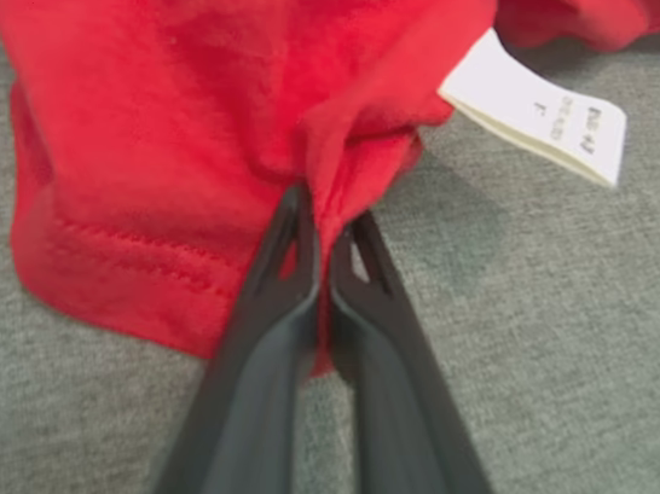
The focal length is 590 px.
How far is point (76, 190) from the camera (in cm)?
9.2
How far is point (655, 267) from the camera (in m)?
0.138
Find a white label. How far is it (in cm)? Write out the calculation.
Location: (560, 123)
Edge pixels: (460, 62), (620, 158)
Apparent size = sqrt((620 - 460)^2 + (158 - 62)^2) = 187 px
Real size: about 3.0 cm
Distance from the camera = focal length * real size / apparent size = 590 * 3.0 / 187 = 9.5 cm
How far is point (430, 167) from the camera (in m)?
0.129
